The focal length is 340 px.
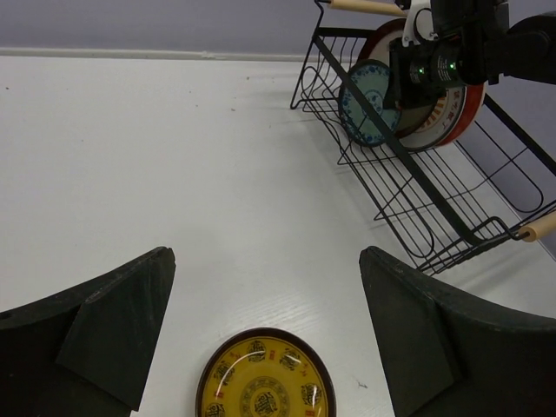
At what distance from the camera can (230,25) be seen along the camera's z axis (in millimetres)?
680

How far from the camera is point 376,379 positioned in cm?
41.5

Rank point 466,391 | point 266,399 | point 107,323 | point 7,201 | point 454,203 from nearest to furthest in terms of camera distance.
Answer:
point 466,391 → point 107,323 → point 266,399 → point 7,201 → point 454,203

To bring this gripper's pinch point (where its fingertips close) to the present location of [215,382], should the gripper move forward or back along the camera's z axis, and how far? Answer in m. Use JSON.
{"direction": "forward", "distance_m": 0.202}

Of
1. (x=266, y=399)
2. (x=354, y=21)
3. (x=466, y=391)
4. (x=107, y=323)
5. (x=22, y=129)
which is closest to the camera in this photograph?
(x=466, y=391)

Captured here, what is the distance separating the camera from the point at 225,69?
67.1cm

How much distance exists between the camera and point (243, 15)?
674 mm

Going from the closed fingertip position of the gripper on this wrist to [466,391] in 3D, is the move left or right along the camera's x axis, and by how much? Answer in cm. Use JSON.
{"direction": "right", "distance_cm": 4.4}

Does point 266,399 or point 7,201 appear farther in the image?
point 7,201

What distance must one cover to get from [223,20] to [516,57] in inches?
20.88

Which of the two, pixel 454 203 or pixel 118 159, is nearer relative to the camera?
pixel 118 159

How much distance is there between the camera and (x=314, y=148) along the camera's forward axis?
0.622 m

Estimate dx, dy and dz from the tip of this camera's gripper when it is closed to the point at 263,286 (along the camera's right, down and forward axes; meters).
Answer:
(-0.016, 0.077, 0.288)

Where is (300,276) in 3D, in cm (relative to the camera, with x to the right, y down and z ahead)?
(2.6, 8.6, 46.2)

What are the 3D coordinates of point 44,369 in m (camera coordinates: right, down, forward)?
(-0.048, 0.032, 0.068)

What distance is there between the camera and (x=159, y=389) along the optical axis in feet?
1.107

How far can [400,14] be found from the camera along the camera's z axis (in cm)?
62.0

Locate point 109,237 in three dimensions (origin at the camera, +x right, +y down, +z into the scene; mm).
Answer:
(-207, 29, 407)

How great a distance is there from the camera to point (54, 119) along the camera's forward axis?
47.7cm

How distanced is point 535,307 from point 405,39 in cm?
49.4

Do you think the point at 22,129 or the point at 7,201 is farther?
the point at 22,129

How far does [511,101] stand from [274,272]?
2.187 ft

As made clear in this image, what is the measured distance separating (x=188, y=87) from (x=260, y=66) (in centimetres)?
18.2

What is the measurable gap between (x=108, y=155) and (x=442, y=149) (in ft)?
2.208

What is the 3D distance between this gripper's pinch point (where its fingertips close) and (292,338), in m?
0.280

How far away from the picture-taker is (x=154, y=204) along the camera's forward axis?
1.482ft

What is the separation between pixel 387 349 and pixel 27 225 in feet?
1.394
